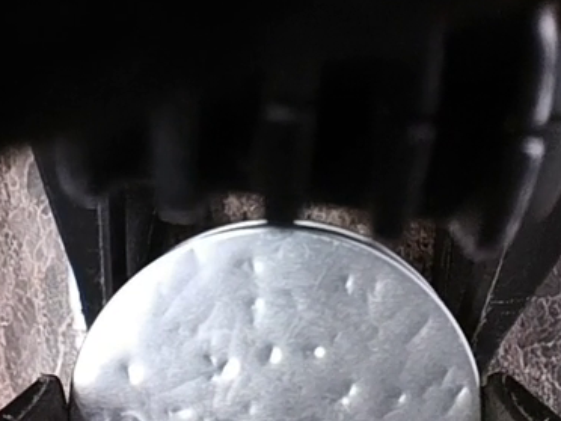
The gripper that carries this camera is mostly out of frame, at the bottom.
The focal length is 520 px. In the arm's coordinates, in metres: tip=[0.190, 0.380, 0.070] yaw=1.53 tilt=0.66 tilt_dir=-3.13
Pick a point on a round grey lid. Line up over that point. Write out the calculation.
Round grey lid: at (276, 365)
Spot straight below the gripper: (273, 409)
Gap right in the picture: about 0.001 m
Gap up in the picture: about 0.011 m
Picture right, in the arm's axes = (cos(yaw), sin(yaw)) = (cos(1.53), sin(1.53)) = (0.041, 0.999)
Picture up, in the arm's axes = (-sin(yaw), cos(yaw)) = (-0.999, 0.041)
Move = gap right * picture right + gap up * picture up = 0.001 * (0.041, 0.999) + 0.011 * (-0.999, 0.041) = (-0.011, 0.001) m
Target = tip + move = (0.190, 0.380) + (-0.011, 0.001) = (0.179, 0.381) m
Length of the move = sqrt((-0.011)^2 + 0.001^2) = 0.011 m
Lined up before moving (within 0.02 m)? 0.011 < 0.02, so yes
